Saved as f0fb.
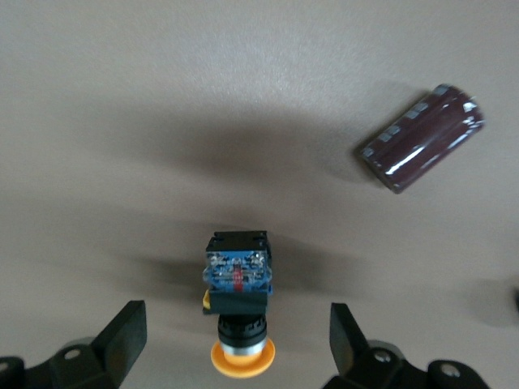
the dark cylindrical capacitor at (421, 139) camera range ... 0.148m
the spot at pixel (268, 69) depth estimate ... 0.164m
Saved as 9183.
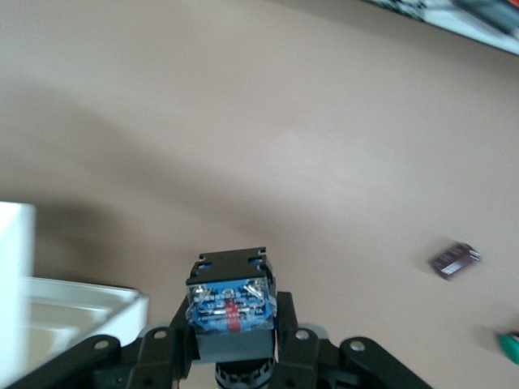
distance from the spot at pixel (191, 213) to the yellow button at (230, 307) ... 0.355m
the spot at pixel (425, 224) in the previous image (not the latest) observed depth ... 0.185m
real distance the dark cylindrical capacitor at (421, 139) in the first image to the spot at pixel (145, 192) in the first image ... 0.151m
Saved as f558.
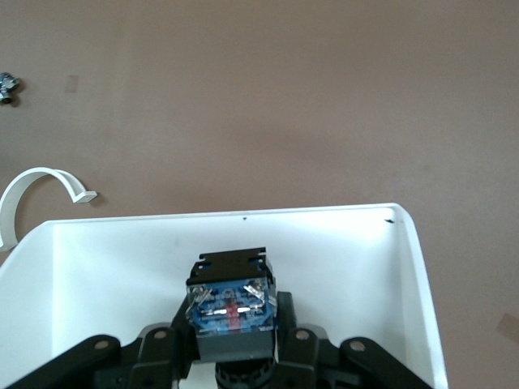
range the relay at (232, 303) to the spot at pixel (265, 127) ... 0.327m
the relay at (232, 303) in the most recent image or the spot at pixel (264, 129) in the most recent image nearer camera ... The relay at (232, 303) in the most recent image
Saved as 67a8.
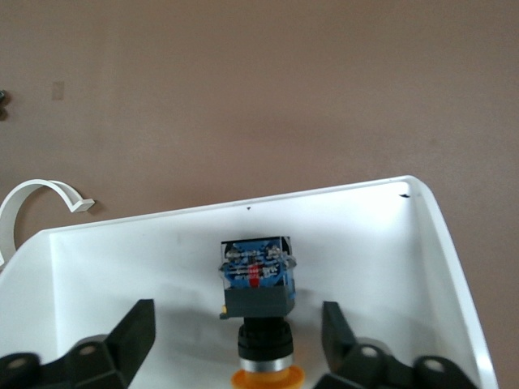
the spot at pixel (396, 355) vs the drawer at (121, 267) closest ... The spot at pixel (396, 355)
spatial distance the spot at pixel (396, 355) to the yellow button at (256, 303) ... 0.082m
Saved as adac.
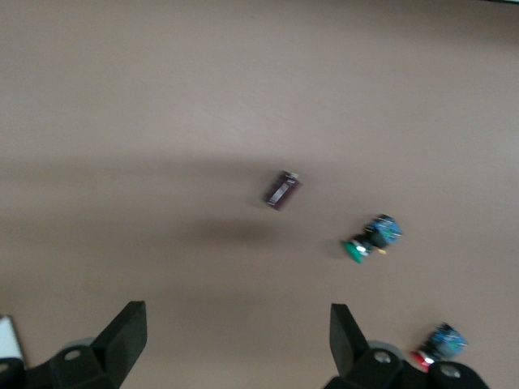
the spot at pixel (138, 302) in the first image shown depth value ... 0.145m
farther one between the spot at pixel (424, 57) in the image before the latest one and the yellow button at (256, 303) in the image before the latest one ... The spot at pixel (424, 57) in the image before the latest one
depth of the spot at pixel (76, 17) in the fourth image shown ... 0.492m
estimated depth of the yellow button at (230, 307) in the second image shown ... 0.130m
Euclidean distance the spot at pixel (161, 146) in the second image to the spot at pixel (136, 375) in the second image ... 0.420m
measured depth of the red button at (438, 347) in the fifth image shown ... 0.488m
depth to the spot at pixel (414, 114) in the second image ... 0.436m
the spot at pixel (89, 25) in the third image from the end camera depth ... 0.511m
